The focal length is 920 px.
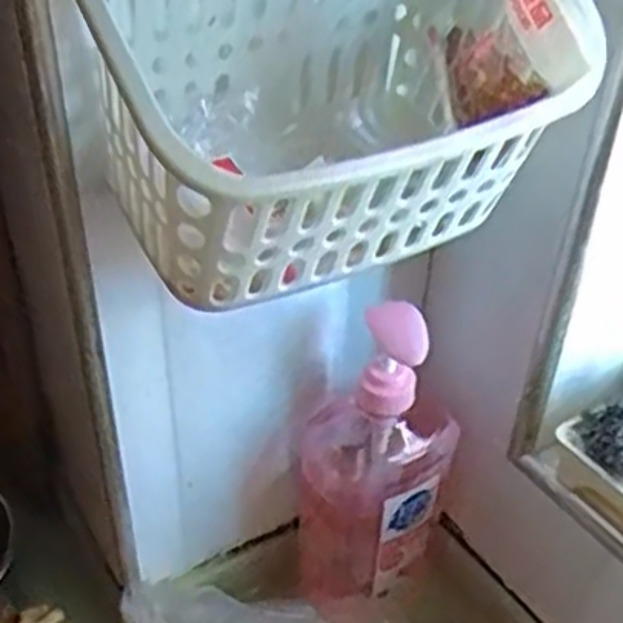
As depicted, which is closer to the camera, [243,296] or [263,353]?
[243,296]

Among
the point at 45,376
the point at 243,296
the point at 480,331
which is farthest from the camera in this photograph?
the point at 45,376

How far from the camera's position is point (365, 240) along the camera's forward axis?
424 millimetres

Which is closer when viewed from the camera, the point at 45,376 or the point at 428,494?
the point at 428,494

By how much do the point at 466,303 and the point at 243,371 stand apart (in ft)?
0.527

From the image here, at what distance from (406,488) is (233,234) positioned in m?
0.285

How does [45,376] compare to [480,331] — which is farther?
[45,376]

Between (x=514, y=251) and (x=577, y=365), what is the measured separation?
3.44 inches

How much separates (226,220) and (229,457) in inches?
11.83

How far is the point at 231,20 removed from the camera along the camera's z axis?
441 millimetres

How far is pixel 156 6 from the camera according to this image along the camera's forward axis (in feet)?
1.360

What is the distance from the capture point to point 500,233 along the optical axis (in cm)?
62.0

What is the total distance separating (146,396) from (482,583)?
0.289 meters

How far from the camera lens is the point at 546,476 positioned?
59.8 cm

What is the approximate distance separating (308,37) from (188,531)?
34.9 centimetres

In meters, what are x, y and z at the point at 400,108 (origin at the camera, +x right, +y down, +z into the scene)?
(0.047, -0.109, 0.534)

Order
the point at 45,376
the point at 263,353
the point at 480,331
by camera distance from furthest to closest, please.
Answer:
the point at 45,376
the point at 480,331
the point at 263,353

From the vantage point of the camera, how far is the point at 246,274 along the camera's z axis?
1.298 feet

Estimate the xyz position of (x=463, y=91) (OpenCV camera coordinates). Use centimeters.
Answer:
(6.8, -9.9, 45.1)

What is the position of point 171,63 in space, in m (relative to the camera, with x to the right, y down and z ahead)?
(-0.066, -0.113, 0.439)

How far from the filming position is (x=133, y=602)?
614mm

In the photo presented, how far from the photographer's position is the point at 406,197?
1.355ft

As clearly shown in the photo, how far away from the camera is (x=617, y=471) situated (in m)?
0.534
